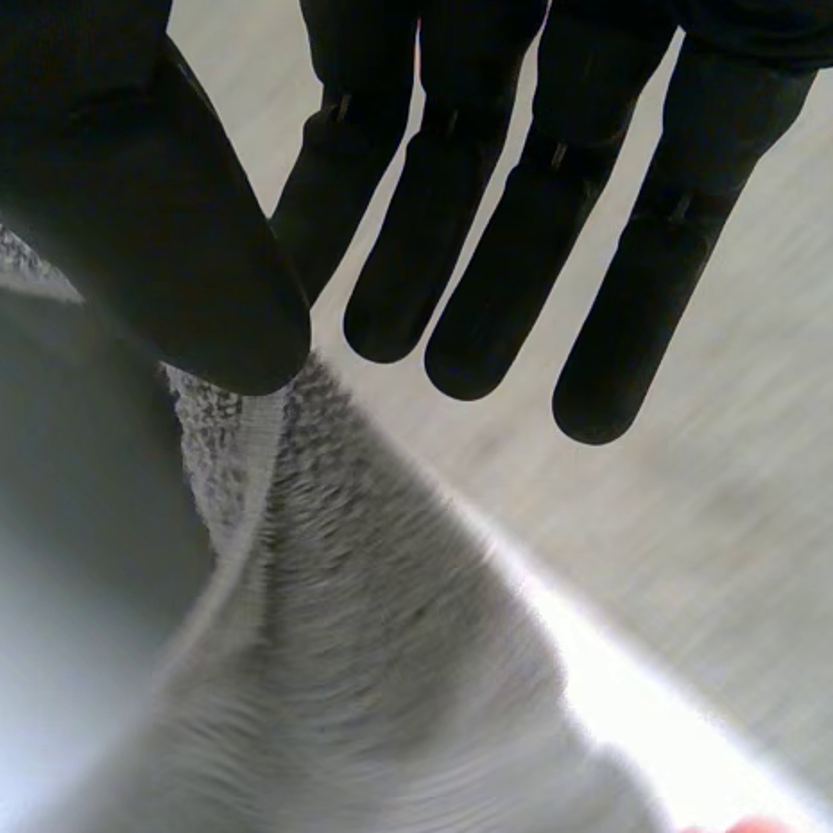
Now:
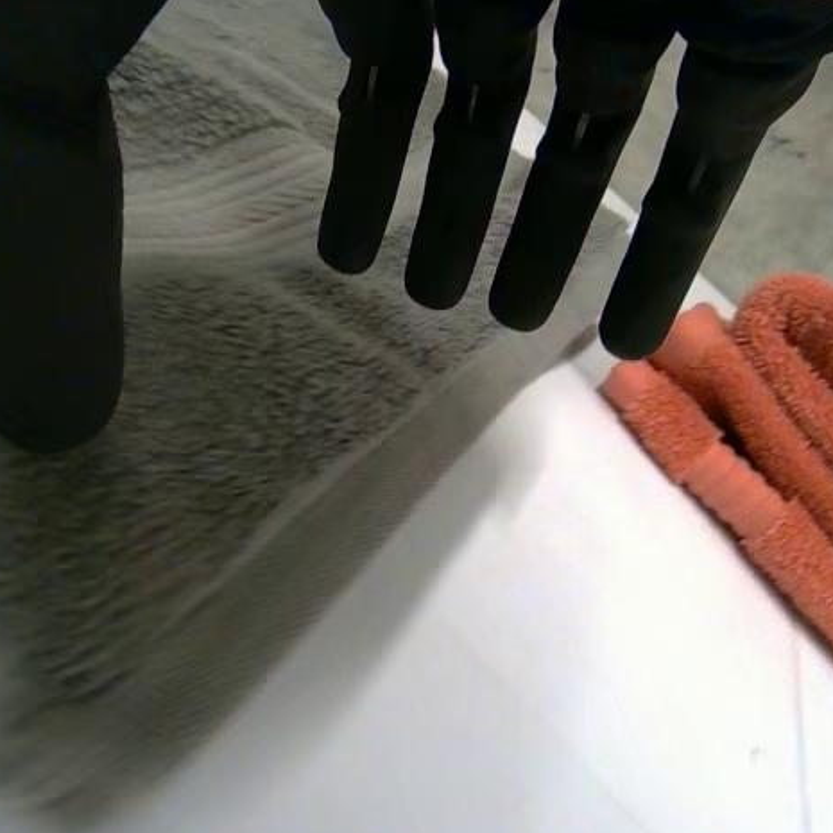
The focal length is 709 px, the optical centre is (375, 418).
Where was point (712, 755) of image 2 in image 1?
out of view
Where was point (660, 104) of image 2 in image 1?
[589, 526]
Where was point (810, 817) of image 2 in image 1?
out of view
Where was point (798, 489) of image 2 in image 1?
out of view
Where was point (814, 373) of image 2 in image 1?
out of view
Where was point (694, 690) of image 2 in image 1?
out of view
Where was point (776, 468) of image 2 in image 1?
out of view
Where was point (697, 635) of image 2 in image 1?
out of view
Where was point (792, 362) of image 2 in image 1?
out of view
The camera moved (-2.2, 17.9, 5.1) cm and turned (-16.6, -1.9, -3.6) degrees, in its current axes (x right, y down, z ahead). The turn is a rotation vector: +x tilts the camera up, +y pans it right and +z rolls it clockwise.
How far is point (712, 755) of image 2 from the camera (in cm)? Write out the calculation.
In image 1: out of view, so can't triangulate
Depth ≈ 16.3 cm
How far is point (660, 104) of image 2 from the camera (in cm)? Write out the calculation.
In image 1: (589, 526)
Lens distortion: small
With the camera's turn undone = (589, 526) rotated by (16.6, 1.9, 3.6) degrees = (613, 333)
Shift in y = 333 − 104 = 229 px
Pixels from centre = 333 − 418 = -85 px
Depth = (focal length × move down − pixels from centre × move ahead) ÷ shift = (709 × 17.9 − (-85) × 5.1) ÷ 229 = (12691.1 − (-433.5)) ÷ 229 = 13124.6 ÷ 229 = 57.3 cm
